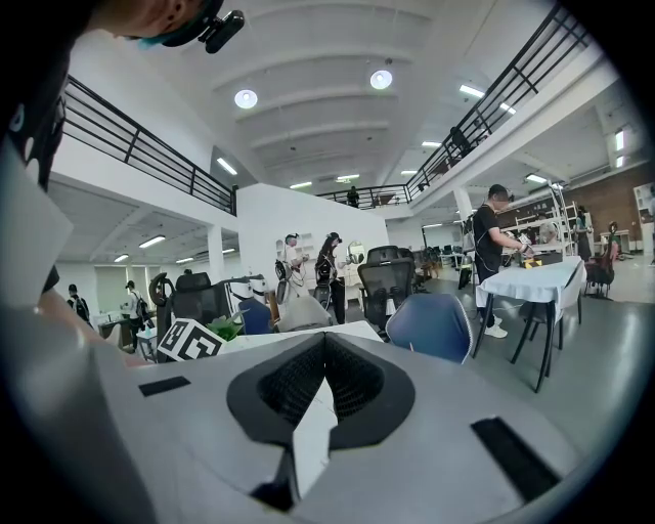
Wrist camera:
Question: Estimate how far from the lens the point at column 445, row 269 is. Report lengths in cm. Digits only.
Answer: 428.4

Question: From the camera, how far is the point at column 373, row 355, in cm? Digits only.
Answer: 7.1

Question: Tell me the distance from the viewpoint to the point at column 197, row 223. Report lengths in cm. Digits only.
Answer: 267.7

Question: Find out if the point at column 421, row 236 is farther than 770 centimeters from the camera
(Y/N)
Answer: N.

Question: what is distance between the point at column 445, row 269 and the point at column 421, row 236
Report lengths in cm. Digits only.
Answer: 133.7

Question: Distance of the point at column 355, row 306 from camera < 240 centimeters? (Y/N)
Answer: N.

